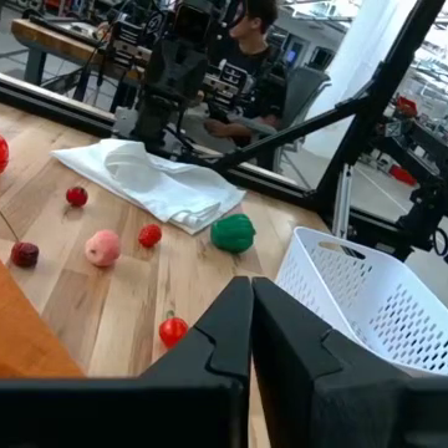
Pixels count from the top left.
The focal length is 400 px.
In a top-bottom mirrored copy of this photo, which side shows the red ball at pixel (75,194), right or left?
Left.
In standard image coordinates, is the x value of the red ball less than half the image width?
Yes.
